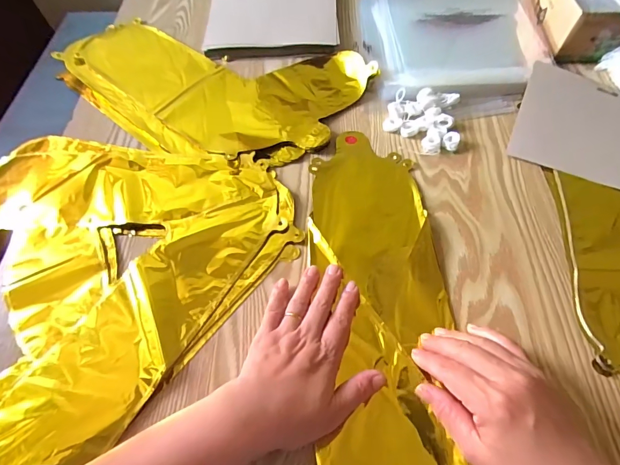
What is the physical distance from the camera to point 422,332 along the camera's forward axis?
33.9cm

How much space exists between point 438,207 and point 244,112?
0.281 metres

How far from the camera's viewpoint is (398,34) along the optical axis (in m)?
0.538

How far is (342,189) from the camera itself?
0.427 m

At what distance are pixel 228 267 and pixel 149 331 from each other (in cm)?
9.3

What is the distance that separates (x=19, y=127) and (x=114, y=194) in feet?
0.848

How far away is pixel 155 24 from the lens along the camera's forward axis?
611 millimetres

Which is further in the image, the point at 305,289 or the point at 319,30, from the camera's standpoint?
the point at 319,30

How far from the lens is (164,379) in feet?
1.062

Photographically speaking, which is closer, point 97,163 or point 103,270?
point 103,270

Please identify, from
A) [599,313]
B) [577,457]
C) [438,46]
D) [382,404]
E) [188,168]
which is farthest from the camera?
[438,46]

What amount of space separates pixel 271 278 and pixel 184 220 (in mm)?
122

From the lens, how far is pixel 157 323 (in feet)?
1.134

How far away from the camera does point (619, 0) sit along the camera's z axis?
50.2 cm

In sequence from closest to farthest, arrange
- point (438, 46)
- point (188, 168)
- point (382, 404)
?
point (382, 404)
point (188, 168)
point (438, 46)

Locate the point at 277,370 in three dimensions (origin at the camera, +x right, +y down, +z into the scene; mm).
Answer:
(-26, 108, 286)

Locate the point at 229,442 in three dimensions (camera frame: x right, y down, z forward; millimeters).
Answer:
(-54, 141, 246)

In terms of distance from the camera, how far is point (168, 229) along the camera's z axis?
15.87 inches

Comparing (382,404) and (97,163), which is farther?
(97,163)

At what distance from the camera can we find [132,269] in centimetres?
38.0

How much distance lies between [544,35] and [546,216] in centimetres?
32.1

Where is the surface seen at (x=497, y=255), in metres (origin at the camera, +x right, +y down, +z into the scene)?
(0.193, 0.024, 0.377)

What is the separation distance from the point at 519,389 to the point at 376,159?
288 millimetres
